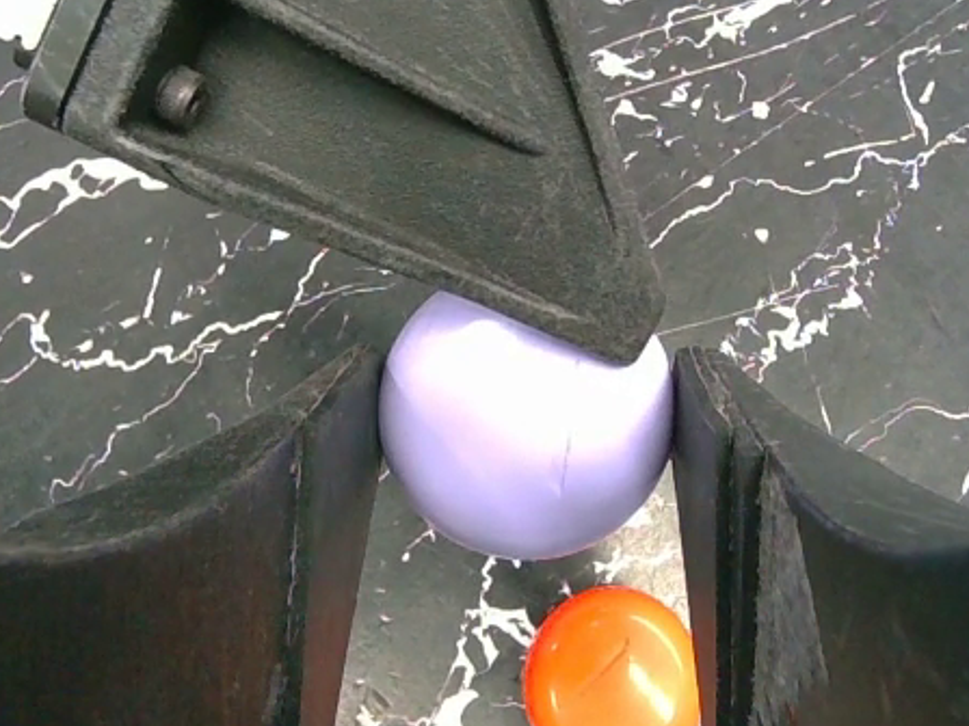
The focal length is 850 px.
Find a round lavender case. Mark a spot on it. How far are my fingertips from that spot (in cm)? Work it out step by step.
Where the fingertips would meet: pixel (532, 361), depth ≈ 14.9 cm
Round lavender case: pixel (526, 446), depth ≈ 12.9 cm
Ahead = object depth − fingertip depth = 12.9 − 14.9 = -2.0 cm
Right of the fingertips ≈ 0.0 cm
Down from the fingertips ≈ 1.1 cm
Distance = √(ahead² + right² + down²) = √((-2.0)² + 0.0² + 1.1²) = 2.3 cm
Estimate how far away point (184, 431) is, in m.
0.260
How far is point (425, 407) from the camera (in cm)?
13.2
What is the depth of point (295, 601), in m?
0.095
